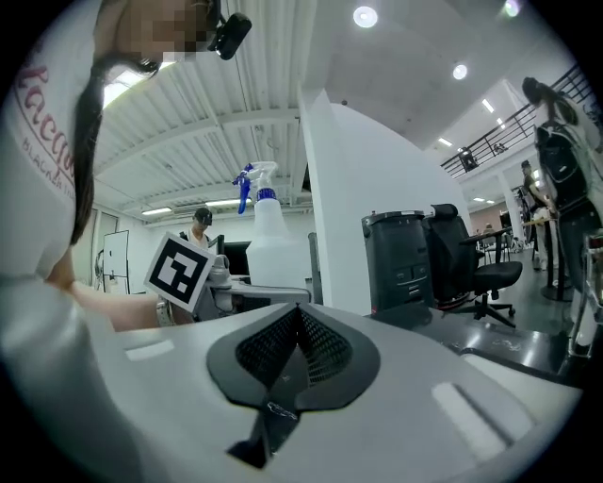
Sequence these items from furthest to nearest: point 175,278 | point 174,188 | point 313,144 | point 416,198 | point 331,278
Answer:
point 174,188
point 416,198
point 313,144
point 331,278
point 175,278

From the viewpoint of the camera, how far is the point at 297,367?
8.21 inches

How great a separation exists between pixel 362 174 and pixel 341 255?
57.13 inches

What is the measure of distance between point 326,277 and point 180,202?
14.435 ft

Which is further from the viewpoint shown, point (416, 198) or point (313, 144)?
point (416, 198)

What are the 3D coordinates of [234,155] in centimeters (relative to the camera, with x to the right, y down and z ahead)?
(-118.7, -147.2, 215.0)

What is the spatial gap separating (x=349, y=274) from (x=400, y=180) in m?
1.86

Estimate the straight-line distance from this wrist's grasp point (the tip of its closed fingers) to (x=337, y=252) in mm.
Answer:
671

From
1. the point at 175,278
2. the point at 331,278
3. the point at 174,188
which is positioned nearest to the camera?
the point at 175,278

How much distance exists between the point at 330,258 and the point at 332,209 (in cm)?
26.7

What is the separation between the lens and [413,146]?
6.997 ft

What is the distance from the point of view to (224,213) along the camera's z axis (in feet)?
12.18

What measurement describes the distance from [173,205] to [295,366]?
15.698 ft

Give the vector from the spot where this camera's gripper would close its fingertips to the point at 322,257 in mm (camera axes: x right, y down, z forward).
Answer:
(131, 54, 722)

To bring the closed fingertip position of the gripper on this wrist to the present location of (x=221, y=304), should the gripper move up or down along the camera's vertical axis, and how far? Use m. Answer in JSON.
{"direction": "down", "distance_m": 0.021}

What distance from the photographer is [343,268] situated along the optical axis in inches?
29.05

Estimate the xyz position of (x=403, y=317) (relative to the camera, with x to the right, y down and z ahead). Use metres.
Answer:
(0.294, 0.227, 0.328)

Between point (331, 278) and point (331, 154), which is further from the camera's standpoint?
point (331, 154)

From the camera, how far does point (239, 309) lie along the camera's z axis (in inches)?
5.68

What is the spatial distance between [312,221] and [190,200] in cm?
348.8

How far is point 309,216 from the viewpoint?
414.8 cm

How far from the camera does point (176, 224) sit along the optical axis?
11.719 ft

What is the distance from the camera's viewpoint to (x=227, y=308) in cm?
14.0

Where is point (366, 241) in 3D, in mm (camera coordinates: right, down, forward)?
(521, 16, 1075)

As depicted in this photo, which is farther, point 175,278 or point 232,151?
point 232,151

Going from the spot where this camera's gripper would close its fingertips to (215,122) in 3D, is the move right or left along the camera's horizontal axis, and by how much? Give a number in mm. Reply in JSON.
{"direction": "left", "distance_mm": 1005}

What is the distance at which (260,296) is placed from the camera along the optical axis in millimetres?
148
